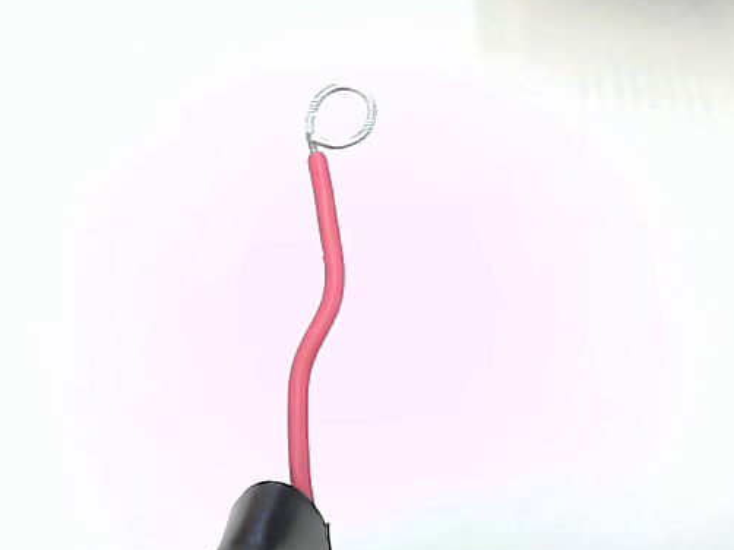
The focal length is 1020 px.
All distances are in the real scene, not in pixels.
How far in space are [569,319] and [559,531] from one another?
0.182ft

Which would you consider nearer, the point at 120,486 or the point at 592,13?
the point at 120,486

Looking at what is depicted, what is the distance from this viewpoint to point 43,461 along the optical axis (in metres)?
0.241

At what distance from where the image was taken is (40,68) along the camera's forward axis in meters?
0.298

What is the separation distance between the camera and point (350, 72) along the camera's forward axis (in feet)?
0.950

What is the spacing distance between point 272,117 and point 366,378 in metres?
0.082

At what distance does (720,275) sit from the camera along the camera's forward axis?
0.257 metres

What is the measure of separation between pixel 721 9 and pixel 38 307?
0.752 feet

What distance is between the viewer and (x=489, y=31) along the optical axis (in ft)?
0.970

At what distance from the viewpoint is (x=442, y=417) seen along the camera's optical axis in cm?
24.4

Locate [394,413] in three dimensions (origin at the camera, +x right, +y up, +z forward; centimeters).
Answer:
(0.7, -3.4, 24.5)

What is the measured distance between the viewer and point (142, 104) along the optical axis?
0.288 meters

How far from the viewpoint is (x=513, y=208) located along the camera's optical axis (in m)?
0.268

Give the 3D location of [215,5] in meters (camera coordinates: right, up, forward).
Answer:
(-0.048, 0.085, 0.305)

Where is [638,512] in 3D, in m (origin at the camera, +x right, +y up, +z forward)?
(0.065, -0.057, 0.231)

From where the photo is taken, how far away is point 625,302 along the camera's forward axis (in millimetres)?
255

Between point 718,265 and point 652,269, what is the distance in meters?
0.019

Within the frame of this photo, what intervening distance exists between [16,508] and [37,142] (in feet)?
0.363

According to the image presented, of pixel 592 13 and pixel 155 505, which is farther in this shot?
pixel 592 13

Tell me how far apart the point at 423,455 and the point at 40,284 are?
0.372 feet
